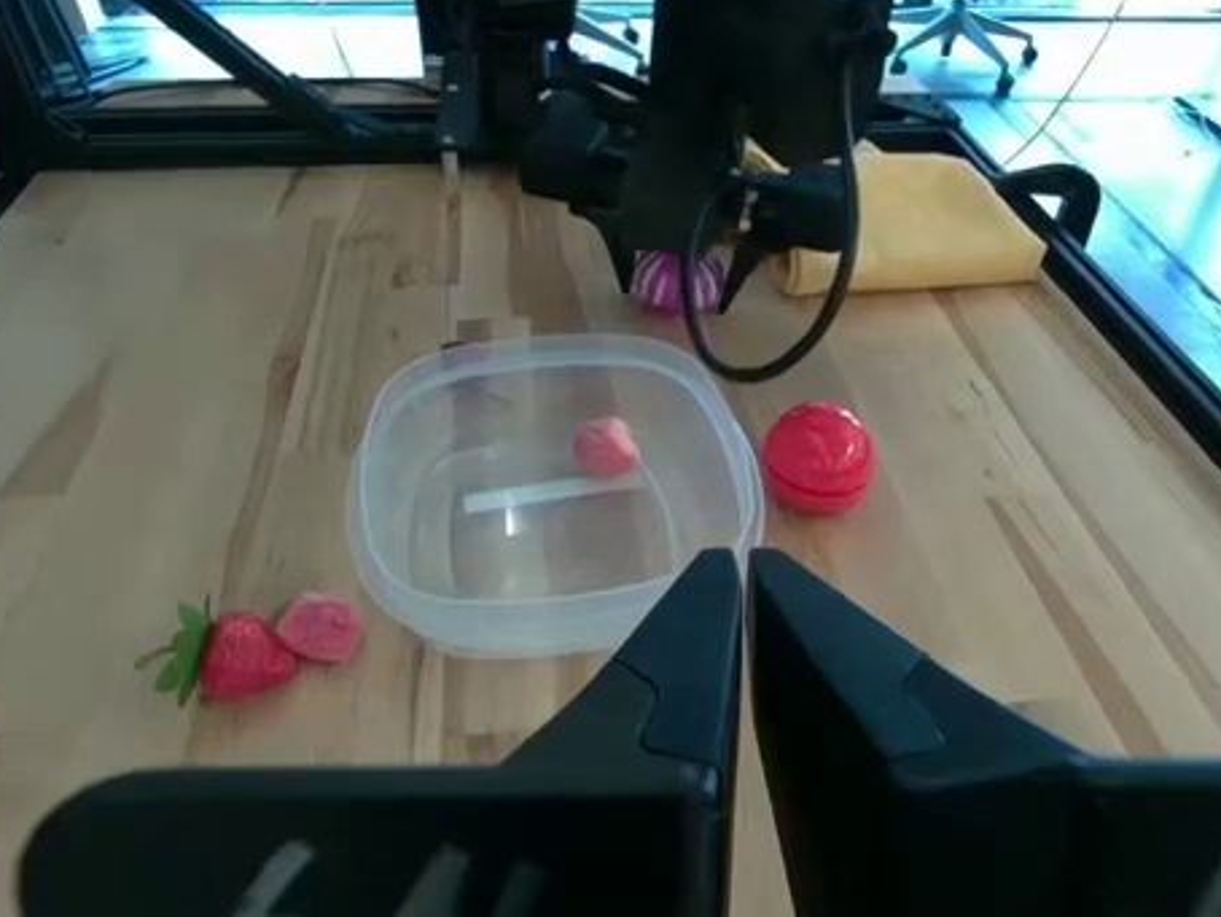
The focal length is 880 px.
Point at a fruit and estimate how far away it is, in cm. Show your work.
Pixel: (318, 625)
Opposite edges: (275, 621), (361, 632)
Apparent span = √((361 - 275)² + (632 - 621)²) = 87 px
Actual span ≈ 3.4 cm
Depth = focal length · actual span / apparent span = 880 · 3.4 / 87 = 34.4 cm
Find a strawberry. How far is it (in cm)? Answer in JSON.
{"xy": [224, 652], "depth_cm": 33.4}
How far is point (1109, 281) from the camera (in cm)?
58.3
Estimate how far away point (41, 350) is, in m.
0.494
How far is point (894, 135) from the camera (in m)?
0.760
